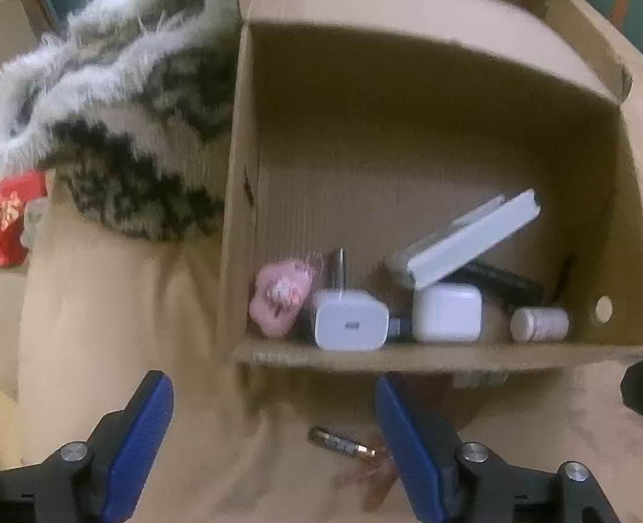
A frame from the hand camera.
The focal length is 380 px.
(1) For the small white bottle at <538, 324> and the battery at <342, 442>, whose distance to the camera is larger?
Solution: The small white bottle.
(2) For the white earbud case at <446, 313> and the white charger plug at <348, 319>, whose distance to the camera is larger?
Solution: The white earbud case.
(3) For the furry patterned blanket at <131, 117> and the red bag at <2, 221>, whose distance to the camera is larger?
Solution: The red bag.
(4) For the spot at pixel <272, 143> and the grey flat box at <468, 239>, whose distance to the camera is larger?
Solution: The spot at pixel <272, 143>.
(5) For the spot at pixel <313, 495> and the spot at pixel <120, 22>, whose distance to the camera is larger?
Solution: The spot at pixel <120, 22>.
